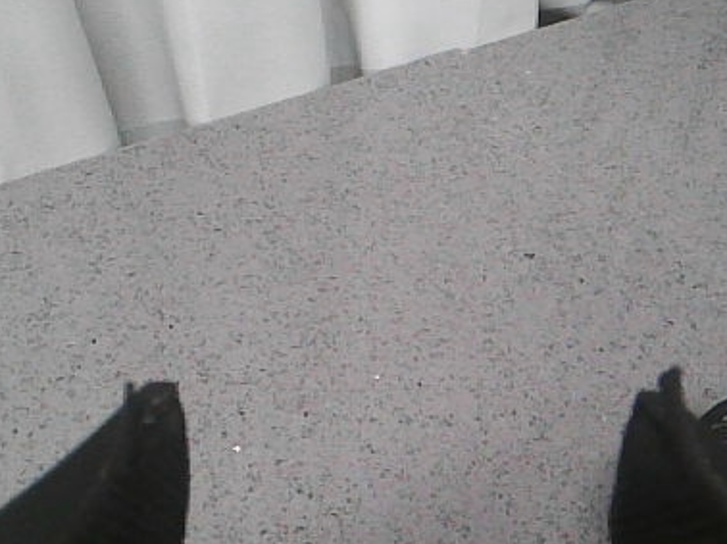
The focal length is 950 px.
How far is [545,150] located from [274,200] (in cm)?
16.2

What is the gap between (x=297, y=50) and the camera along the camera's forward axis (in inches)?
21.74

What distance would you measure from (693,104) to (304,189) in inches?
9.87

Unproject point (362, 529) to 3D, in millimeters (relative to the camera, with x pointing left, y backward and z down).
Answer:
(0, -412, 108)

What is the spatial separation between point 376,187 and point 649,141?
169 millimetres

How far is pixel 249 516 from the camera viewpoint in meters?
0.416

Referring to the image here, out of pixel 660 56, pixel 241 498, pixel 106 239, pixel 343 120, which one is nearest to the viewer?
pixel 241 498

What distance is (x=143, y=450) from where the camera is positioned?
0.096 m

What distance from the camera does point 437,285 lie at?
49.1cm

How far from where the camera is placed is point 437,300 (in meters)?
0.485

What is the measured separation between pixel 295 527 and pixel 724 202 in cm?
29.8

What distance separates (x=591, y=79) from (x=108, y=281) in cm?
31.8

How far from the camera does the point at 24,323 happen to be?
18.57 inches

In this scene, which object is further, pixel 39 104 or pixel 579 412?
pixel 39 104

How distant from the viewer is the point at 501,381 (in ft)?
1.501

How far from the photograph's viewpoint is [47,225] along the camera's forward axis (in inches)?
20.01

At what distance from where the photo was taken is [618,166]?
1.789ft

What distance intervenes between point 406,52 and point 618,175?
0.156 metres

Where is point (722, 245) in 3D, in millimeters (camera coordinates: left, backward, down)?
(-196, -511, -15)

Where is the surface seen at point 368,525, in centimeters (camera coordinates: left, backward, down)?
(-0.2, -41.3, 10.6)

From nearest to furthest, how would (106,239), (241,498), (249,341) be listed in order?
(241,498) < (249,341) < (106,239)

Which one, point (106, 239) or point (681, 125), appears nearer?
point (106, 239)
